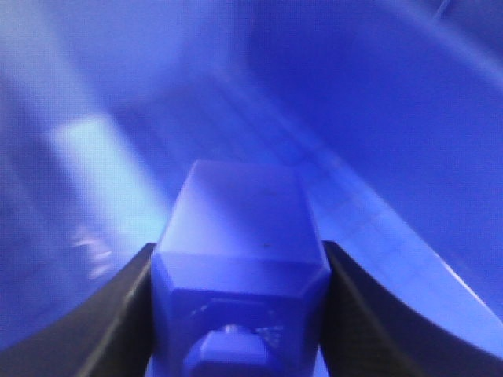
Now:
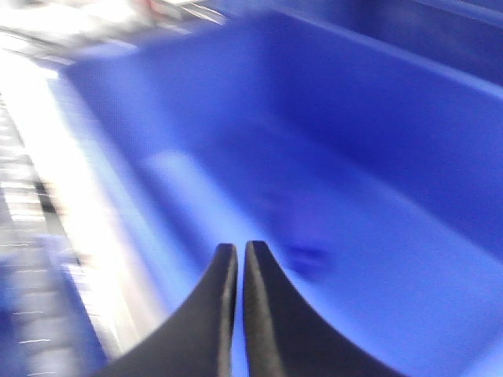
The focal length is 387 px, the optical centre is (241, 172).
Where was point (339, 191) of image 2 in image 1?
[315, 207]
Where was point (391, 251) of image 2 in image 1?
hidden
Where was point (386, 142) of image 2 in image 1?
[384, 155]
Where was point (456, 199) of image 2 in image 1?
[462, 247]
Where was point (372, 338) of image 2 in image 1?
out of view
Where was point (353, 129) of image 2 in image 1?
[341, 124]
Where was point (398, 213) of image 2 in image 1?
[385, 245]
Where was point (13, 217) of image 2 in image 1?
out of view
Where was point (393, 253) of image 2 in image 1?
hidden
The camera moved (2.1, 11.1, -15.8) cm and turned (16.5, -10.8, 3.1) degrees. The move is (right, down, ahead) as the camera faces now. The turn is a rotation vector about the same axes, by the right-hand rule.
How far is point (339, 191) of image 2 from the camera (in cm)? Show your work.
Match in image 1: (315, 207)
Lens distortion: small
Corrected for the turn = (315, 207) rotated by (-16.5, 10.8, -3.1) degrees = (409, 325)
Parallax in y = 325 - 191 = 134 px
Pixels from centre = 325 - 172 = 153 px
Depth = (focal length · move down - pixels from centre · move ahead) / parallax = (387 · 11.1 - 153 · (-15.8)) / 134 = (4295.7 - (-2417.4)) / 134 = 6713.1 / 134 = 50.1 cm
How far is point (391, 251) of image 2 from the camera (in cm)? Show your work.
Match in image 1: hidden, so can't triangulate
Depth by eye ≈ 42.2 cm
